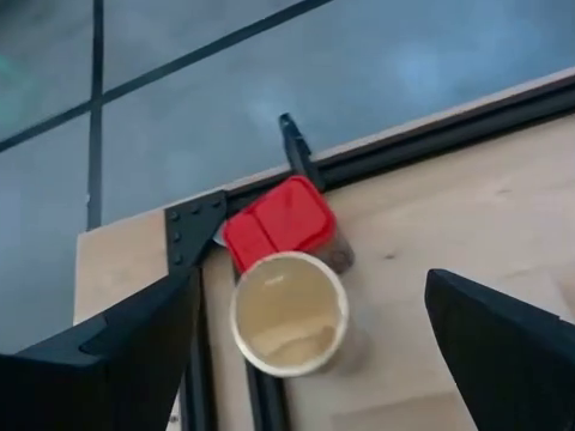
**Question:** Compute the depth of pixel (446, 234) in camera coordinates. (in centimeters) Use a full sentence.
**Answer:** The estimated depth of pixel (446, 234) from the camera is 28.2 cm.

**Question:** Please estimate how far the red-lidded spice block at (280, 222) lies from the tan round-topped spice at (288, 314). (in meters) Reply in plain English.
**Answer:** Straight-line distance, the red-lidded spice block at (280, 222) to the tan round-topped spice at (288, 314): 0.065 m.

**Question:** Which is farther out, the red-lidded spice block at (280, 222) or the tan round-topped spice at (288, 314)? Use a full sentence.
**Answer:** Of the red-lidded spice block at (280, 222) and the tan round-topped spice at (288, 314), the camera is farther from the red-lidded spice block.

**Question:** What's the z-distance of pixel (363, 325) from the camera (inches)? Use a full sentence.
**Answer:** The distance from the camera to pixel (363, 325) is 10.9 in.

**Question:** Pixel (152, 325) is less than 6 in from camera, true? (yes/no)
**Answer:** Yes.

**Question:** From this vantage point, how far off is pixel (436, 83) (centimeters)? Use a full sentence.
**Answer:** From where the picture was taken, pixel (436, 83) is about 123.1 cm away.

